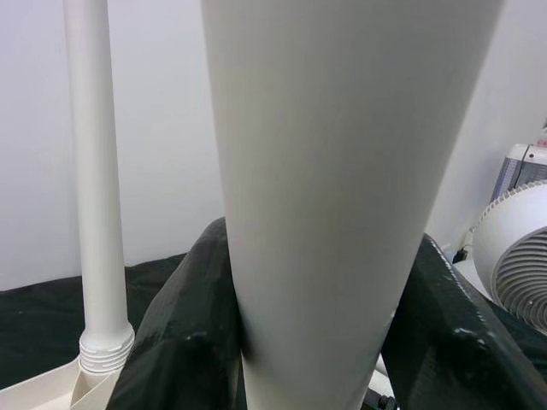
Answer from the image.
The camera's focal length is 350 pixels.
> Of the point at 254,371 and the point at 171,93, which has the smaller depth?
Weighing the point at 254,371 against the point at 171,93 for camera distance, the nearer is the point at 254,371.
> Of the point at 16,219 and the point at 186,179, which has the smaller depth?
Weighing the point at 16,219 against the point at 186,179 for camera distance, the nearer is the point at 16,219.
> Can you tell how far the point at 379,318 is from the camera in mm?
Seen from the camera, the point at 379,318 lies at a depth of 61mm.
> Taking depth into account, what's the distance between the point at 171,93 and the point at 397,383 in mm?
The estimated distance from the point at 397,383 to the point at 171,93 is 503mm.
